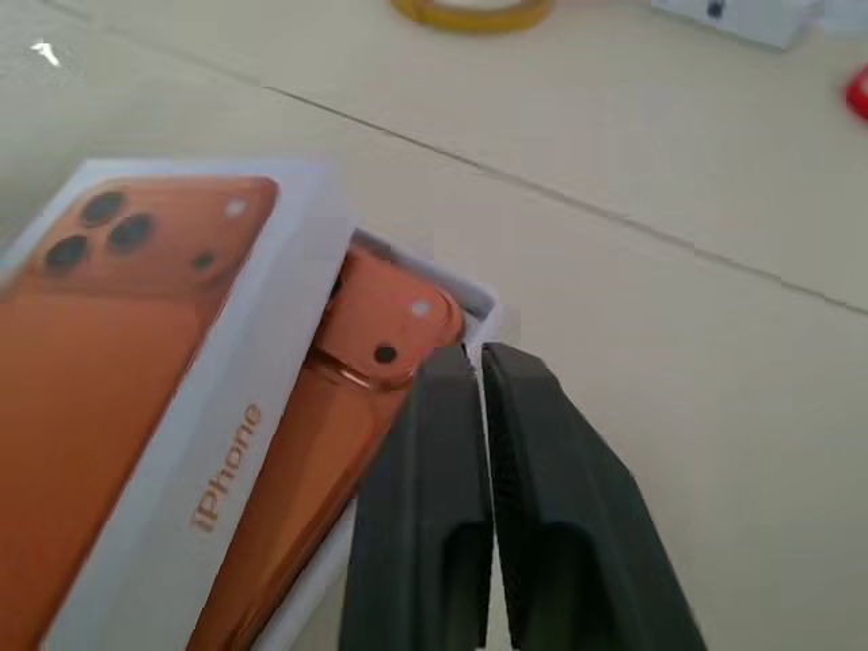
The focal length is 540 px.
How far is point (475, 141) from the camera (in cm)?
26.6
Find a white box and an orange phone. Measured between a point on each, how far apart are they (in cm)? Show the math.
White box: pixel (140, 556), depth ≈ 10.3 cm
Orange phone: pixel (387, 318), depth ≈ 16.8 cm
Difference across the image ≈ 6.4 cm
Depth difference = 16.8 − 10.3 = 6.5 cm
Straight-line distance = √(difference across the image² + depth difference²) = √(6.4² + 6.5²) = 9.1 cm
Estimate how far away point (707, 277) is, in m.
0.213
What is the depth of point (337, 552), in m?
0.134
